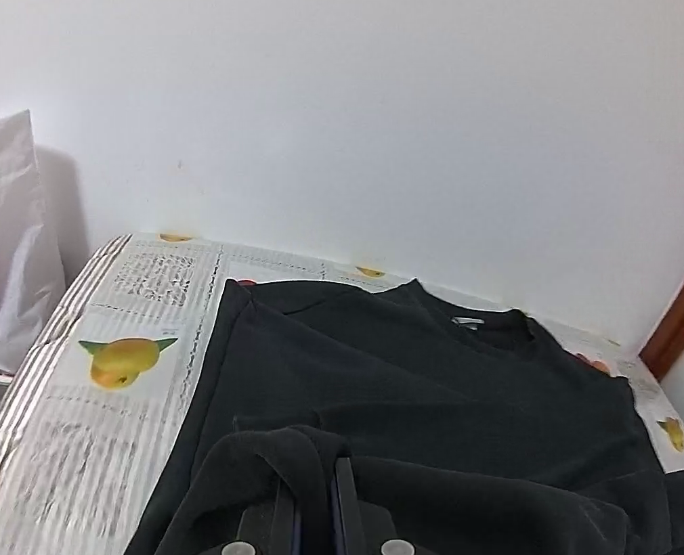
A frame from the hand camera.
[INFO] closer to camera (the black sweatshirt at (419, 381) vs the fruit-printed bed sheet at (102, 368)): The fruit-printed bed sheet
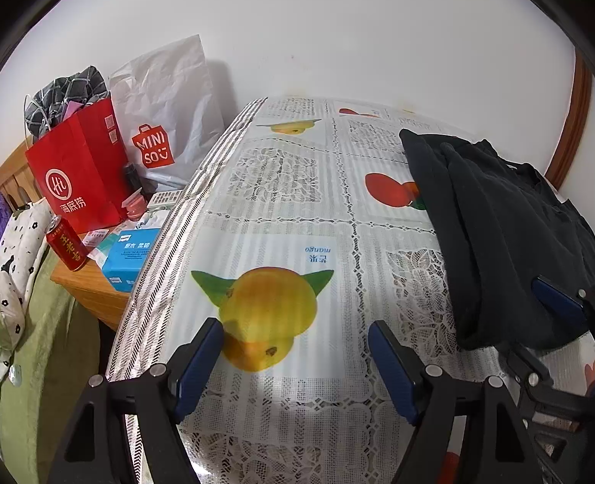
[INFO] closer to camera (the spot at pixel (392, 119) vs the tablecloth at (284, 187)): The tablecloth at (284, 187)
